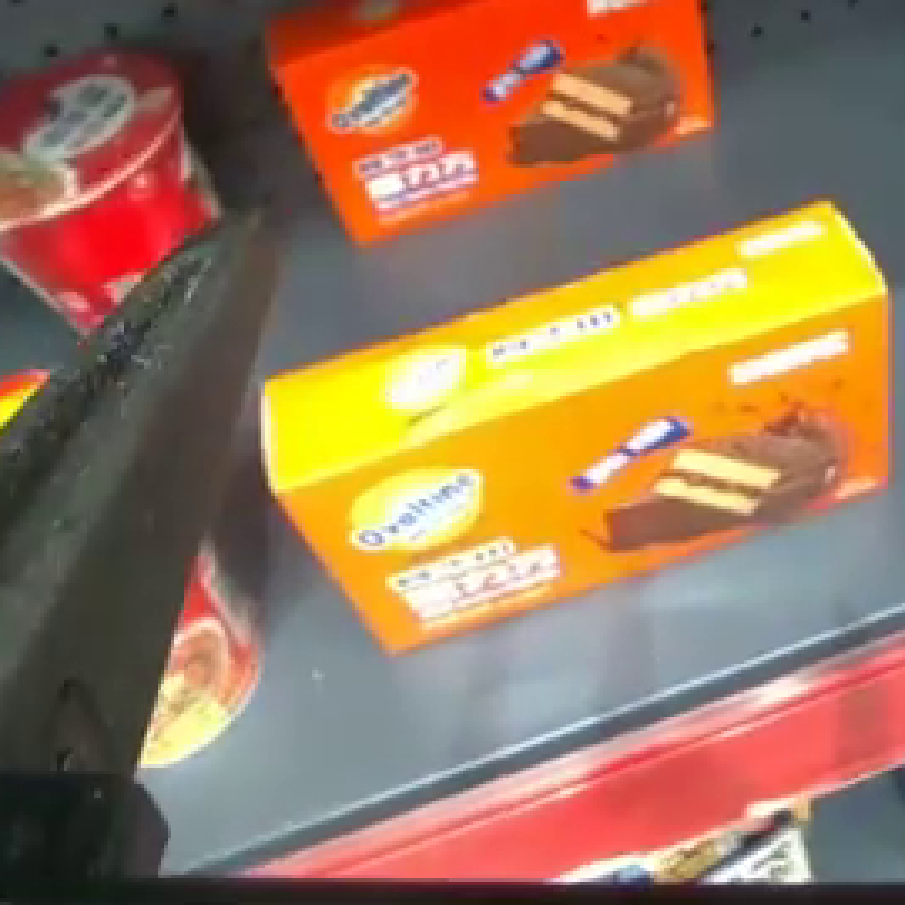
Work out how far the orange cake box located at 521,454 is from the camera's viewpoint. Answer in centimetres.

Approximately 30.3 centimetres.

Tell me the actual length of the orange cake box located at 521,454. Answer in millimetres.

Approximately 171 millimetres.

